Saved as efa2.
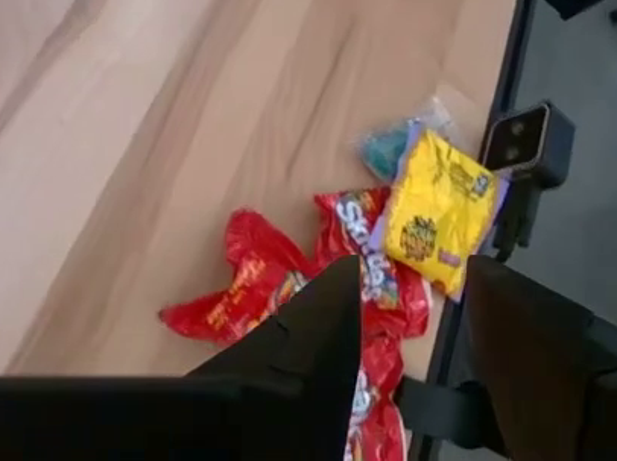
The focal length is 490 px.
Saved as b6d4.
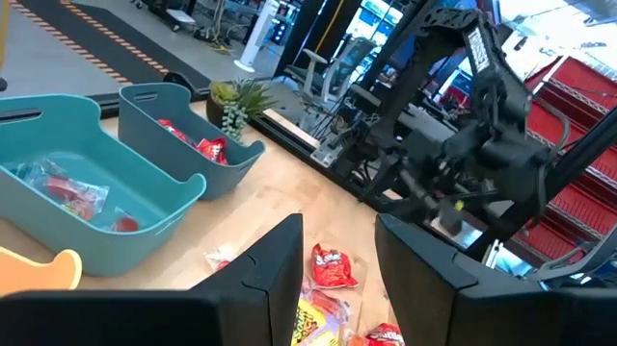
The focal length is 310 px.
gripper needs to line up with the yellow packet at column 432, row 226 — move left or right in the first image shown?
right
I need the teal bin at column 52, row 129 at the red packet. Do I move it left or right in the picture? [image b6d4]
right
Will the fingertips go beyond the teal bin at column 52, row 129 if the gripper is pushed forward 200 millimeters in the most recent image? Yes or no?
no
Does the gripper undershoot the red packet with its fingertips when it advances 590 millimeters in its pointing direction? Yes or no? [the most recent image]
no
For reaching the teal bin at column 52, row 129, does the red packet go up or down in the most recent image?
up
